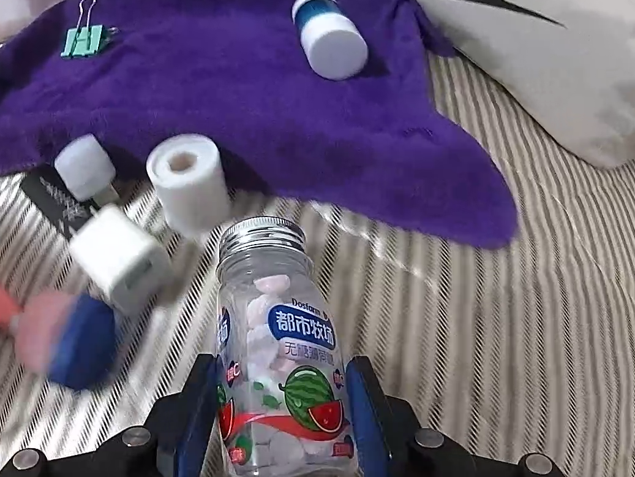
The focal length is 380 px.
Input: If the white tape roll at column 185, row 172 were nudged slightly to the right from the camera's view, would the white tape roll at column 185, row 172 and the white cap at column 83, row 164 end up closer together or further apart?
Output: further apart
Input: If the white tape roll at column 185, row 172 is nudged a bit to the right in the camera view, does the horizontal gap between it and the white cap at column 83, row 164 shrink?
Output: no
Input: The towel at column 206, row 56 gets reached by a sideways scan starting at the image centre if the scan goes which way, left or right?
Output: left
